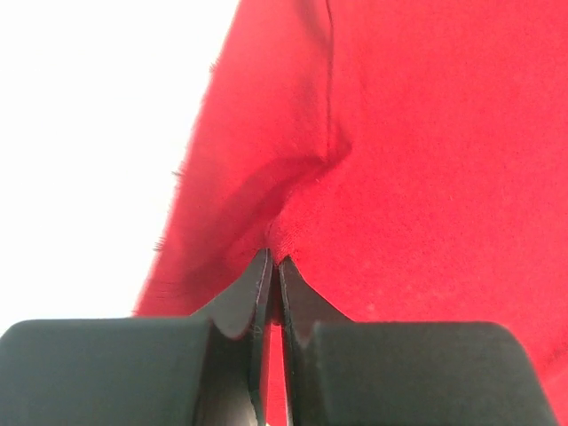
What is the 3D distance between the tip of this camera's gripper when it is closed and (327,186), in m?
0.044

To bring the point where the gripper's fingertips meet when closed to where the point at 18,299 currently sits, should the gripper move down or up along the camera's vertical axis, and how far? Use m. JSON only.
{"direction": "down", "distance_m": 0.021}

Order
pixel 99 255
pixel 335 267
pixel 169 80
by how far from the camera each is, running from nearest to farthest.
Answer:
pixel 169 80 < pixel 99 255 < pixel 335 267

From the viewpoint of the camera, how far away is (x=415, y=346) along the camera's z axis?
32 mm

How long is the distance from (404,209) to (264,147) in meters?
0.081

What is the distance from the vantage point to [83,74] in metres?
0.134

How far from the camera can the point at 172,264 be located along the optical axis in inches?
6.61

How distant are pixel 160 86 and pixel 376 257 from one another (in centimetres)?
13.4

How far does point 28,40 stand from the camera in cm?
12.7

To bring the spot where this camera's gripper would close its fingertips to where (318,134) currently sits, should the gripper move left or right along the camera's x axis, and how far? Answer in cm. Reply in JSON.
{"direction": "right", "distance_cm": 2.0}

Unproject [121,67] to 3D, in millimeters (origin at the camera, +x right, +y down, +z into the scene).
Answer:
(-61, -58, 135)

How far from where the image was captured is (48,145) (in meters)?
0.141

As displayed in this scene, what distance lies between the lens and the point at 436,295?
202 millimetres

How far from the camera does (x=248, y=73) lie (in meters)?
0.144

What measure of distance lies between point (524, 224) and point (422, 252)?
63mm

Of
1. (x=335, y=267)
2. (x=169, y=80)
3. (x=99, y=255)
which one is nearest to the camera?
(x=169, y=80)

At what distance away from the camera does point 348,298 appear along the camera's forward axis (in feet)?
0.627

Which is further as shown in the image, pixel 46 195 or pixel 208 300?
pixel 208 300

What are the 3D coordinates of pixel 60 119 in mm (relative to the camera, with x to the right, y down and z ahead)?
(-87, -39, 138)

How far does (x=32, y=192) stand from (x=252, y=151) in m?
0.095

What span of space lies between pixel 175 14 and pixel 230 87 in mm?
33

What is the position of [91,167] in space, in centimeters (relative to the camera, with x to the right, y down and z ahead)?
(-7.9, -2.1, 14.7)

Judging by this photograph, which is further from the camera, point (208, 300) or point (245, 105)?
point (208, 300)

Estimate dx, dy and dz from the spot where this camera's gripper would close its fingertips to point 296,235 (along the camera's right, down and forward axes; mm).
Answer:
(11, -9, 21)

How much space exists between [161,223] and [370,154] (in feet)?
0.339

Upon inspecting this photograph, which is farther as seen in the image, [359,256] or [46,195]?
[359,256]

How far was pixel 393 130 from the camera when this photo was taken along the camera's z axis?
0.541 feet
